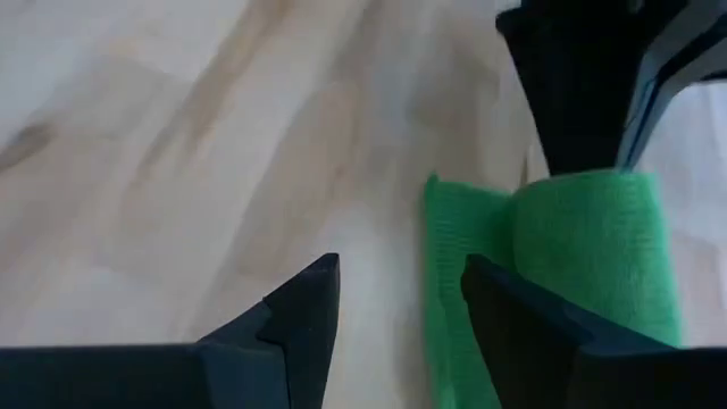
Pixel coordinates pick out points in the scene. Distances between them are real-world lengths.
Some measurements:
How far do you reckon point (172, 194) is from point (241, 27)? 8.8 centimeters.
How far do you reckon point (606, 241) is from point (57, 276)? 17.4 centimeters.
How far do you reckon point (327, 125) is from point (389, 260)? 6.4 centimeters.
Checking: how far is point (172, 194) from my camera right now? 13.4 centimeters.
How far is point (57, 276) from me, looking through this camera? 11.7 centimeters.
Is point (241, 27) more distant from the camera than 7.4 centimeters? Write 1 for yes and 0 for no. 1
